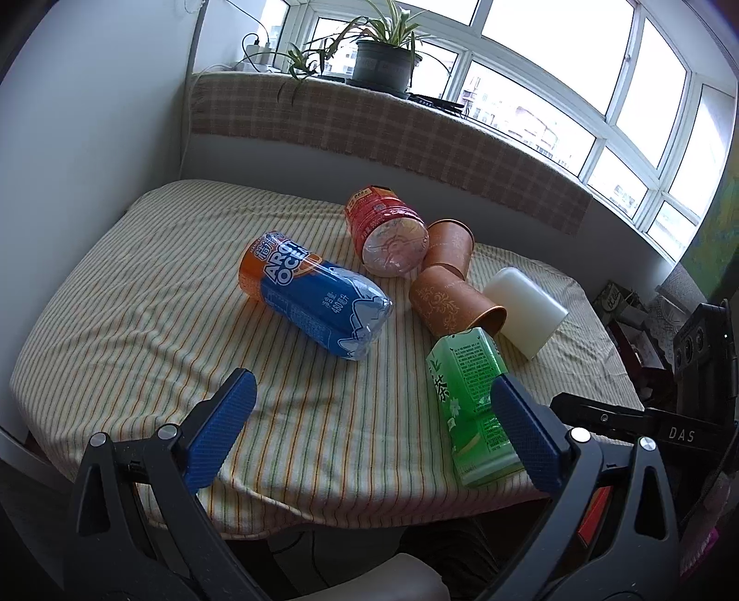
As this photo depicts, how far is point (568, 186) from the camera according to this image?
1.655 ft

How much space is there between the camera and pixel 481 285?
1.271ft

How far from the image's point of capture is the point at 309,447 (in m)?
0.171

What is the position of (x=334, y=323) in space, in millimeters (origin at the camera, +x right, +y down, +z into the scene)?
(-26, 22, 202)

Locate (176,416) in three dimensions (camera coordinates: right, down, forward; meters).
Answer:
(-0.135, 0.086, 0.150)

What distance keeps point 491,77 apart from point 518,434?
1.431 metres

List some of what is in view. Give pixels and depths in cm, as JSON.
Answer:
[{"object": "striped table", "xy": [139, 301], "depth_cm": 20.5}, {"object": "potted plant", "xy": [384, 60], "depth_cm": 44.1}, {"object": "green tea-label cup", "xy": [467, 398], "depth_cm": 18.2}, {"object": "red bottle-cup", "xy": [384, 231], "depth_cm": 29.2}, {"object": "white cup", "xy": [522, 310], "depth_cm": 27.5}]

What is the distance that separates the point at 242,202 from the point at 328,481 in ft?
1.243

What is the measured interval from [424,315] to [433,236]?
0.394 feet

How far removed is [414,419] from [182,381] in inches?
7.26

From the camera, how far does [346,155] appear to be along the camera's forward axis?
49.1cm

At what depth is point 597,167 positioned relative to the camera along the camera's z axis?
1126mm

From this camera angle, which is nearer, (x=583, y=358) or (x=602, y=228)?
(x=583, y=358)

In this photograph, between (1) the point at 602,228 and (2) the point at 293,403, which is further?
(1) the point at 602,228

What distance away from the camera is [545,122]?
1042mm

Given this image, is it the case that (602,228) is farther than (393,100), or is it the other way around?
(602,228)

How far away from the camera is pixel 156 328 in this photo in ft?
0.640

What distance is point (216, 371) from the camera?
7.41 inches
